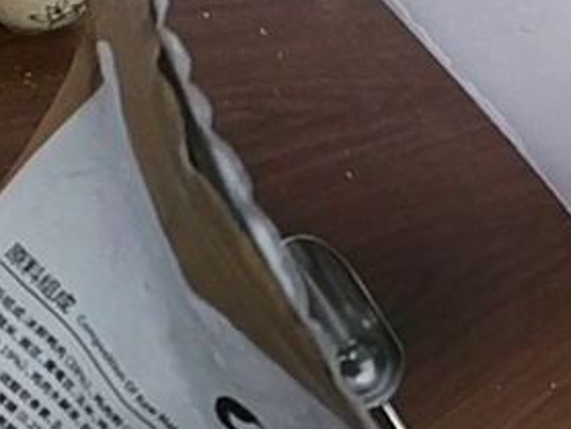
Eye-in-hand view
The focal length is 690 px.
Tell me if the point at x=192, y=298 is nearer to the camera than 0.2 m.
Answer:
Yes.
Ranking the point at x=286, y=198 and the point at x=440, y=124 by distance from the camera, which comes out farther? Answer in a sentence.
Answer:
Seen from the camera, of the point at x=286, y=198 and the point at x=440, y=124 the further one is the point at x=440, y=124.
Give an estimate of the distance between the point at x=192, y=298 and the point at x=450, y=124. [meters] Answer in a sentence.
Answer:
The straight-line distance between the point at x=192, y=298 and the point at x=450, y=124 is 0.602 m.
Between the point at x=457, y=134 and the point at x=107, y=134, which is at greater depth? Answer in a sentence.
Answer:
Between the point at x=107, y=134 and the point at x=457, y=134, the one that lies farther from the camera is the point at x=457, y=134.
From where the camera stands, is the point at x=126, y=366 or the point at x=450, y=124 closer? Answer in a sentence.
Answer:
Comparing the point at x=126, y=366 and the point at x=450, y=124, the smaller distance from the camera belongs to the point at x=126, y=366.
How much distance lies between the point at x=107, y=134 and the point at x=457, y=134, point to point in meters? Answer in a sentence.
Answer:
The segment joining the point at x=107, y=134 and the point at x=457, y=134 has a length of 0.586 m.
